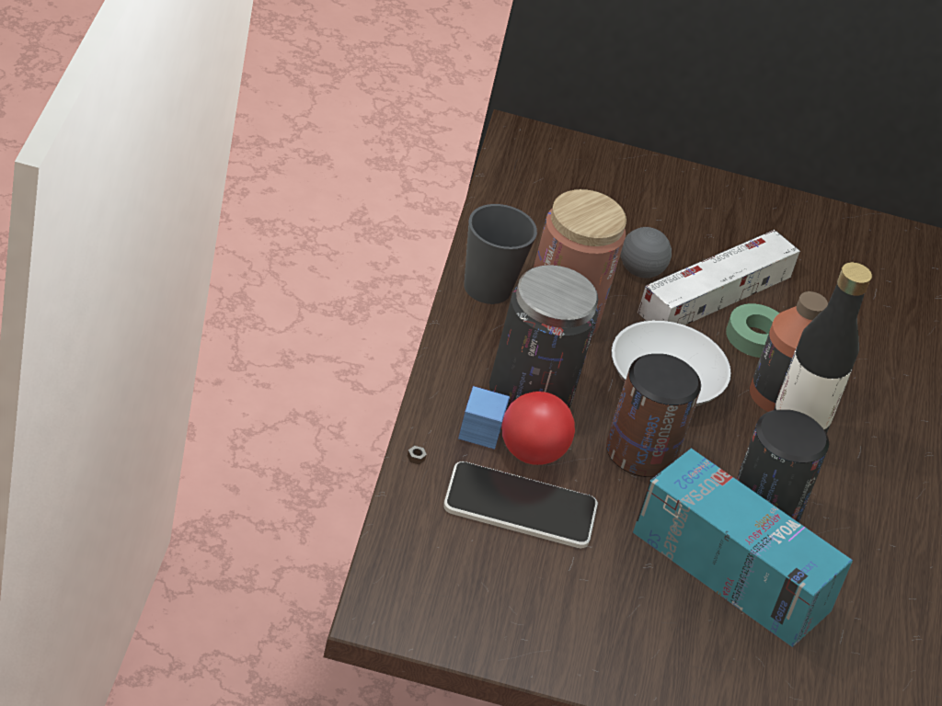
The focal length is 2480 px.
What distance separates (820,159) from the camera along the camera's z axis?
295.0 centimetres

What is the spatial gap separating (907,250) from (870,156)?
0.436 feet

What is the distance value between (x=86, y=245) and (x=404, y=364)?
5.388ft

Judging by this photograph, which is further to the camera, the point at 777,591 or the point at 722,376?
the point at 722,376

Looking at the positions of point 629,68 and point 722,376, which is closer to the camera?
point 722,376

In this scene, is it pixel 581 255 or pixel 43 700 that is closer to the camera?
pixel 581 255

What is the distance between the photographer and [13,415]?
84.69 inches

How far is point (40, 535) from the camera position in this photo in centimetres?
242.9

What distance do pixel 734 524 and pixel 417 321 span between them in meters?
1.643

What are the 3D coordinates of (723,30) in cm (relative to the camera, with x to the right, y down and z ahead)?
(29.1, -37.2, 286.2)

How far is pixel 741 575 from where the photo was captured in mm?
2374

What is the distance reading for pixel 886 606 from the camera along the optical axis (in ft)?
7.996

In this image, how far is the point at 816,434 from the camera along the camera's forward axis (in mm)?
2438

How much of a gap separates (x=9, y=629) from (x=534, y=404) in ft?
1.822

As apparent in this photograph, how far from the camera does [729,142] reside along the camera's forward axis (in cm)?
295.9

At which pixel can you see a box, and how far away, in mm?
[719,280], 2701 mm

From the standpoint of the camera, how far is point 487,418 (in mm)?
2473

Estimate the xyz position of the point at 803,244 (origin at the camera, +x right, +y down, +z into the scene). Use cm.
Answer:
(38.1, -12.5, 284.6)

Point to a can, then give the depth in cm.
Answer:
(785, 460), 241.0 cm
